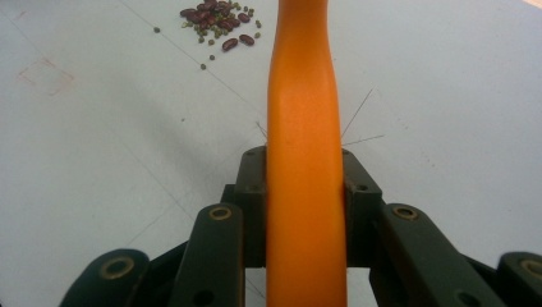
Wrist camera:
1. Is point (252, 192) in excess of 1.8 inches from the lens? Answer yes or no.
yes
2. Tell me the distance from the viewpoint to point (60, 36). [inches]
It's about 10 inches away.
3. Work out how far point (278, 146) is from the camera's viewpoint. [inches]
3 inches, roughly.
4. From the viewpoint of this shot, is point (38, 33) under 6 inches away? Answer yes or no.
no
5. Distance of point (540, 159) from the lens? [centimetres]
It's about 21 centimetres away.
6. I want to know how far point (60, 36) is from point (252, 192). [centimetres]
Straight line: 29 centimetres.
